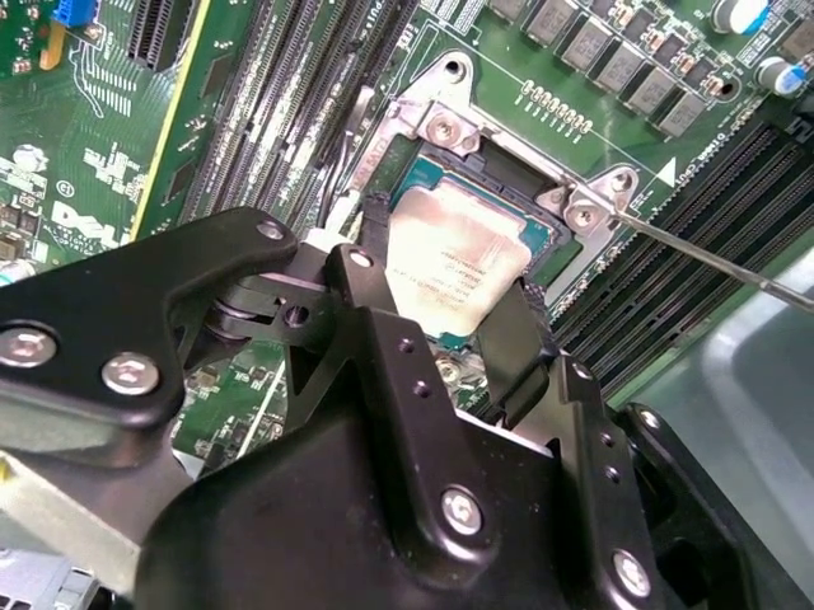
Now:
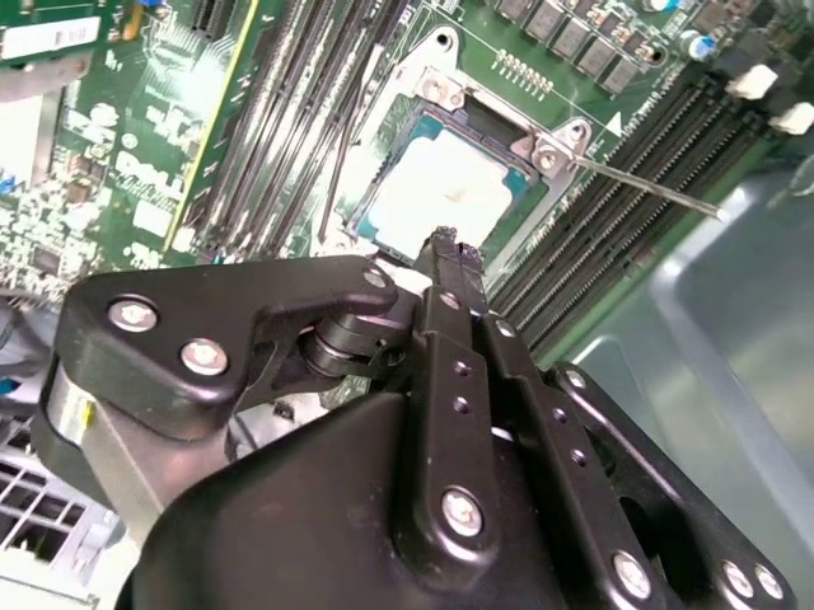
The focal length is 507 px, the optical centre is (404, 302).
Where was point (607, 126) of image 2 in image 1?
[658, 174]
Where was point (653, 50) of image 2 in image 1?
[722, 81]
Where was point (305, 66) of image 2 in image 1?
[278, 101]
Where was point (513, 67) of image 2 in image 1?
[542, 103]
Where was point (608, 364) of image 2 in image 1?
hidden
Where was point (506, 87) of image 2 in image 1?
[533, 126]
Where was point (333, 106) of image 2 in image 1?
[316, 148]
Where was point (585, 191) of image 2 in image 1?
[627, 249]
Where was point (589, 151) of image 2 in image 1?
[634, 204]
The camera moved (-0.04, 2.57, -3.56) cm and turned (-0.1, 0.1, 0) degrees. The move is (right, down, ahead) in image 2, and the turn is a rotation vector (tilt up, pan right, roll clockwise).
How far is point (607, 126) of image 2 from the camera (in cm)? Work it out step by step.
Same point in image 1: (658, 174)
Lens distortion: small
Corrected for the turn = (658, 174) rotated by (0.1, -0.1, 0) degrees = (657, 173)
Parallax in x = 657 - 607 = 50 px
Pixels from centre = 657 - 404 = 253 px
Depth = (focal length · move right - pixels from centre · move ahead) / parallax = (507 · (-0.04) - 253 · (-3.56)) / 50 = (-20.28 - (-900.68)) / 50 = 880.4 / 50 = 17.6 cm
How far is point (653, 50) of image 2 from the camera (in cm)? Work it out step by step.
Same point in image 1: (722, 81)
Lens distortion: small
Corrected for the turn = (722, 81) rotated by (0.1, -0.1, 0) degrees = (721, 80)
Parallax in x = 721 - 653 = 68 px
Pixels from centre = 721 - 404 = 317 px
Depth = (focal length · move right - pixels from centre · move ahead) / parallax = (507 · (-0.04) - 317 · (-3.56)) / 68 = (-20.28 - (-1128.52)) / 68 = 1108.24 / 68 = 16.3 cm
